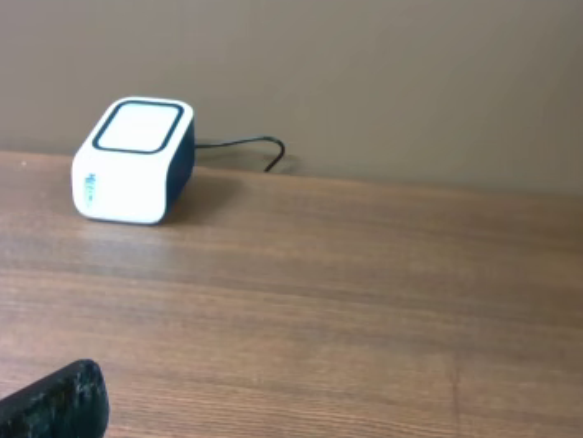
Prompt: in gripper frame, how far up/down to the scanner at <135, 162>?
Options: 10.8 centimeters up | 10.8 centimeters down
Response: 10.8 centimeters down

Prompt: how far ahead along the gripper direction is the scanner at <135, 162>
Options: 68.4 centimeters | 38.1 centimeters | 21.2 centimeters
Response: 38.1 centimeters

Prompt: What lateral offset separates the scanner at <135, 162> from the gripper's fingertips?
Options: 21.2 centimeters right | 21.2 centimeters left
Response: 21.2 centimeters left

